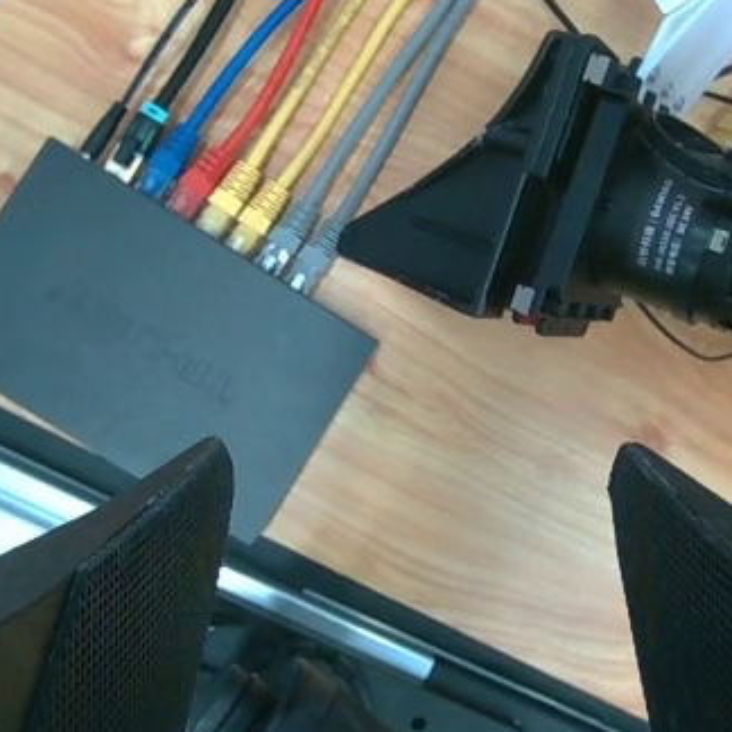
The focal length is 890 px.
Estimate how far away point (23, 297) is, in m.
0.35
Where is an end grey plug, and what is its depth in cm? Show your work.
Pixel: (294, 224)
Opposite edges: (265, 270), (309, 205)
Span in the image = √((309 − 265)² + (270 − 205)²) = 78 px
True span ≈ 3.3 cm
Distance from the camera = focal length × true span ÷ span in the image = 890 × 3.3 ÷ 78 = 37.7 cm
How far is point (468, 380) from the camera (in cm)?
39.2
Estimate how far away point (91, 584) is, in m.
0.09
